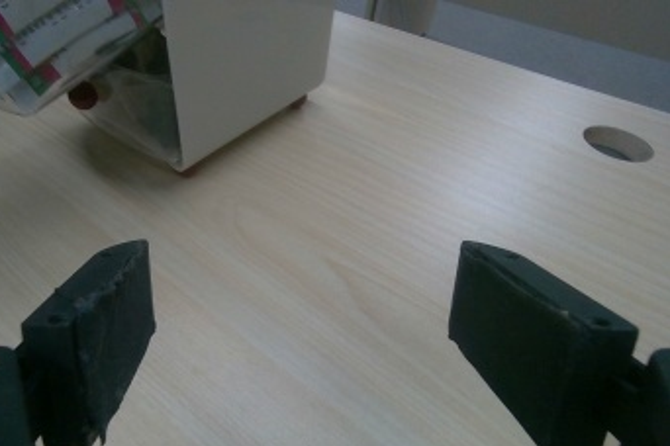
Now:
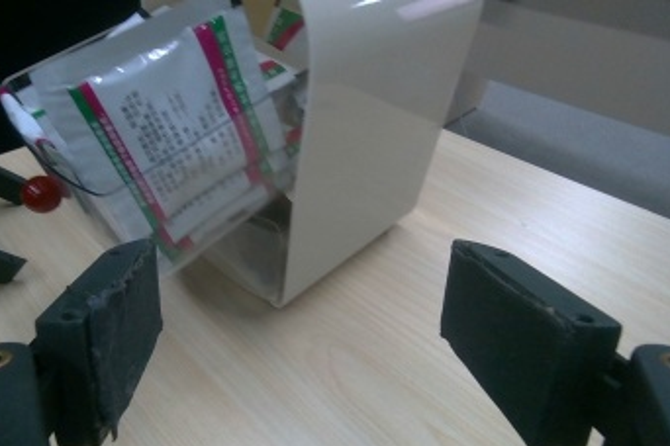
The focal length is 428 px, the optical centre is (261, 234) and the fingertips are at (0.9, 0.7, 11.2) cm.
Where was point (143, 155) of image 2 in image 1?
out of view
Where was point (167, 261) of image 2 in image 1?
[31, 91]
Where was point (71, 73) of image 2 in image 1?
out of view
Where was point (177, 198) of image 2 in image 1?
[22, 9]
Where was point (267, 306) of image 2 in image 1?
[168, 170]
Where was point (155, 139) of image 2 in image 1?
out of view
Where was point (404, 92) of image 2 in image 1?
out of view
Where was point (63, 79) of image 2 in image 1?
out of view
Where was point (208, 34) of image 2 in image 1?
out of view
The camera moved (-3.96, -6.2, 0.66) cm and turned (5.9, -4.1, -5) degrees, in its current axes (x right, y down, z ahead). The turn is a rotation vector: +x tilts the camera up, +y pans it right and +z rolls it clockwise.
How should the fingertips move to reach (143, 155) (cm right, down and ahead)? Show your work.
Match in image 1: out of view, so can't triangulate
Depth by eye ≈ 15.8 cm
Right of the camera = (x − centre x) × depth ÷ focal length = (143 − 261) × 15.8 ÷ 428 = -4.4 cm
Down from the camera = (y − centre y) × depth ÷ focal length = (155 − 234) × 15.8 ÷ 428 = -2.9 cm
Offset = (right, down, depth) − fingertips = (-4.4, -2.9, 15.8) − (0.9, 0.7, 11.2) = (-5.3, -3.6, 4.6) cm
Would closing now pinch that exact spot? no
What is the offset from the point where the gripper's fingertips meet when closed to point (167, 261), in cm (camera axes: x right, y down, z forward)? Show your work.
Match in image 1: (31, 91)
Lens distortion: small
With the camera's turn undone = (31, 91) rotated by (-5.9, 4.1, 5) degrees = (86, 126)
Parallax in y = 126 − 261 = -135 px
Pixels from centre = 126 − 234 = -108 px
Depth = (focal length × move down − pixels from centre × move ahead) ÷ parallax = (428 × (-6.2) − (-108) × 0.66) ÷ (-135) = (-2653.6 − (-71.28)) ÷ (-135) = -2582.32 ÷ (-135) = 19.1 cm
Right of the camera = (x − centre x) × depth ÷ focal length = (167 − 261) × 19.1 ÷ 428 = -4.2 cm
Down from the camera = (y − centre y) × depth ÷ focal length = (261 − 234) × 19.1 ÷ 428 = 1.2 cm
Offset = (right, down, depth) − fingertips = (-4.2, 1.2, 19.1) − (0.9, 0.7, 11.2) = (-5.1, 0.5, 7.9) cm
Would closing now pinch that exact spot? no
